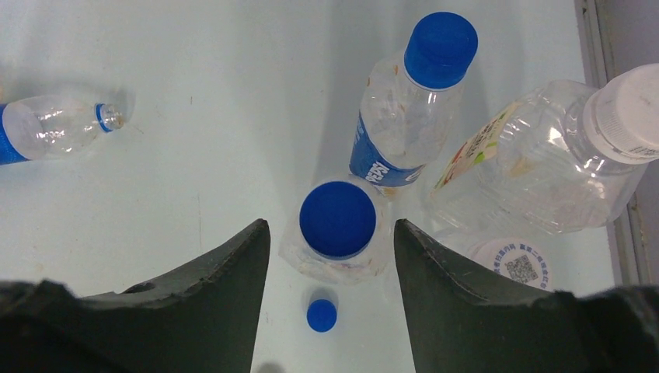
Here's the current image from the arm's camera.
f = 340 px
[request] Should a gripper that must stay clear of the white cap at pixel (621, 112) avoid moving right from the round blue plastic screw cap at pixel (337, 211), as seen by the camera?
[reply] yes
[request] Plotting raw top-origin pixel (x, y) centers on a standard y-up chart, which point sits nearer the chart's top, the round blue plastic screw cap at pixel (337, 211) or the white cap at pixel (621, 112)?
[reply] the round blue plastic screw cap
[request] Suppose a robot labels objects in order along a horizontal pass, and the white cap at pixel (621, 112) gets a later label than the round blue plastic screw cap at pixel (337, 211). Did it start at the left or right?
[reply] left
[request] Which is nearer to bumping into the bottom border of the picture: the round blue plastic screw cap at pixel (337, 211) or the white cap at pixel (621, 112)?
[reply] the round blue plastic screw cap
